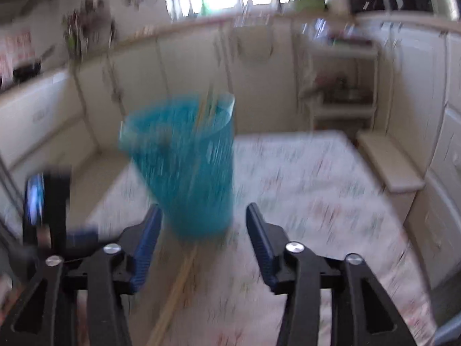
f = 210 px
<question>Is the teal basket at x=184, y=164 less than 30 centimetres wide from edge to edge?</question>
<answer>yep</answer>
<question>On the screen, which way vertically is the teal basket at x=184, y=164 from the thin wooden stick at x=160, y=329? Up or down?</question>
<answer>up</answer>
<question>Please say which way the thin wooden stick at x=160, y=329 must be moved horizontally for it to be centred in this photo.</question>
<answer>right</answer>
